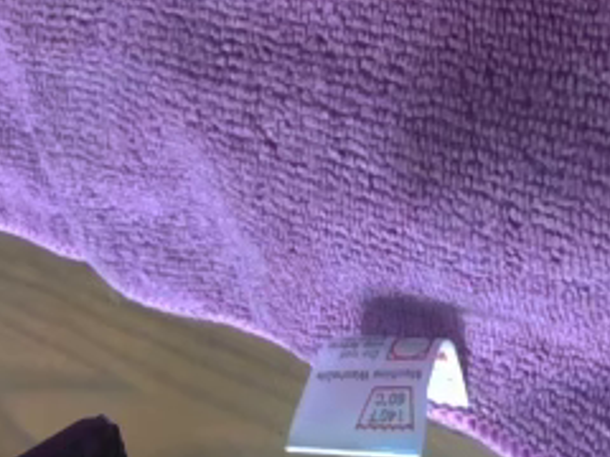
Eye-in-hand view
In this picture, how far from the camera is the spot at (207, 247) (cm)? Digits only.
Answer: 16.4
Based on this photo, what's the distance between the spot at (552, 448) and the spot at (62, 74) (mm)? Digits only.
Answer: 115
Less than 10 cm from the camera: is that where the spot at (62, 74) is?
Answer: no
